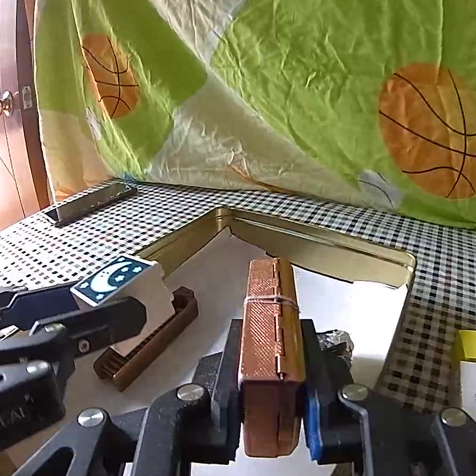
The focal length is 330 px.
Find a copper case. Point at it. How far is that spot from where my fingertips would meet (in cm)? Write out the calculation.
Where the fingertips would meet: at (270, 334), depth: about 12.9 cm
Copper case: at (271, 374), depth: about 8.0 cm
Ahead = object depth - fingertip depth = 8.0 - 12.9 = -4.9 cm
Right of the fingertips: about 0.0 cm
Down from the fingertips: about -0.3 cm
Straight-line distance = sqrt(ahead^2 + right^2 + down^2) = sqrt((-4.9)^2 + 0.0^2 + (-0.3)^2) = 4.9 cm
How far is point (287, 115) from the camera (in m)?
0.401
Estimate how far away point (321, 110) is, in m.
0.373
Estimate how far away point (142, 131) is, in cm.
48.5
